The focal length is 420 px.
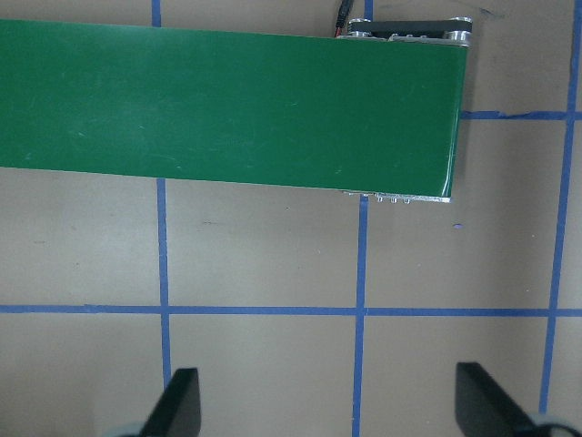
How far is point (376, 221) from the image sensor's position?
512 mm

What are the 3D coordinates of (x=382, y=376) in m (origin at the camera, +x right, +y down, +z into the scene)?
(0.110, 0.206, 0.539)

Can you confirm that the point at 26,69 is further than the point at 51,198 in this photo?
No

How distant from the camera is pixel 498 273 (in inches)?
20.46

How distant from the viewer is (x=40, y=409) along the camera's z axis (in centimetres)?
55.0

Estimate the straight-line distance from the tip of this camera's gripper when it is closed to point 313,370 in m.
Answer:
0.404

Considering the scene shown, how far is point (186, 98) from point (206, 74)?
3.2 centimetres

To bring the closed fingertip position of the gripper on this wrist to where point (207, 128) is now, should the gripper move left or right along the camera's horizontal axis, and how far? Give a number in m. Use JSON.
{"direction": "left", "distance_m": 0.102}

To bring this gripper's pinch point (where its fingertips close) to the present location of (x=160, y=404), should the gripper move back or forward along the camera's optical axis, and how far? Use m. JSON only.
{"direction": "back", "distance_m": 0.040}

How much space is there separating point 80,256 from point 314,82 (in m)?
0.355

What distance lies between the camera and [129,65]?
426 millimetres

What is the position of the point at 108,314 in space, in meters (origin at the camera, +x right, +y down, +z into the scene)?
(-0.238, 0.125, 0.532)

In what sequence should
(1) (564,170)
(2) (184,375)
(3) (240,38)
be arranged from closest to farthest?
1. (2) (184,375)
2. (3) (240,38)
3. (1) (564,170)

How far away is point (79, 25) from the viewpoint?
0.422 m

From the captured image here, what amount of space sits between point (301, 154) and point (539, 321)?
1.220ft

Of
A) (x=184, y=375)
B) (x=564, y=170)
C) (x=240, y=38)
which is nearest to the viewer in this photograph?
(x=184, y=375)

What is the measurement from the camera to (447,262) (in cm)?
51.8

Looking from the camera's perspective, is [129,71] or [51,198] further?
[51,198]

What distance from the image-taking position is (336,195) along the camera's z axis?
508 mm

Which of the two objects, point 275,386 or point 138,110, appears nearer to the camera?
point 138,110

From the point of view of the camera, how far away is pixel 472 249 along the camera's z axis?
51.6 cm

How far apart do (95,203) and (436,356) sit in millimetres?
467

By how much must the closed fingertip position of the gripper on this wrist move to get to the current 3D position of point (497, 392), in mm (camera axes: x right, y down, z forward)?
(48, -9, -38)

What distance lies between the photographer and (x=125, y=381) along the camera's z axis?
1.784ft

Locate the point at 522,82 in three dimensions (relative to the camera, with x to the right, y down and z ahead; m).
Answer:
(0.263, -0.155, 0.488)

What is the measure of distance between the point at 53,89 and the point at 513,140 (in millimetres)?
513

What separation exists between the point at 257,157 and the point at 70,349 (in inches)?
14.03
